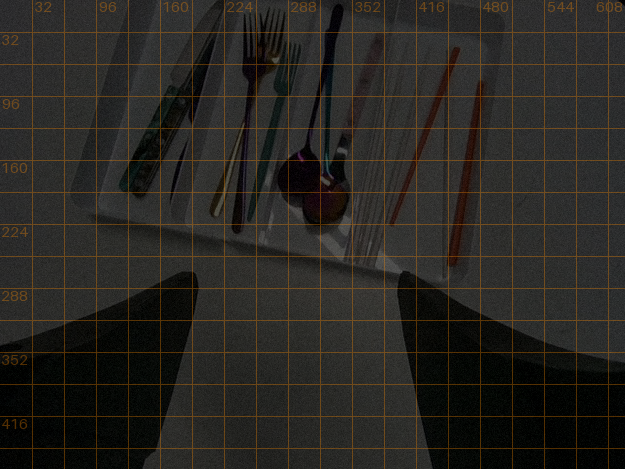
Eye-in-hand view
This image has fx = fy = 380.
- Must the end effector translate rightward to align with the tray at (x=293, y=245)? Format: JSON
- {"estimate": false}
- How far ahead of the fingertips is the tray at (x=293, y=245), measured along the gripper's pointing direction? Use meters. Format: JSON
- {"estimate_m": 0.143}
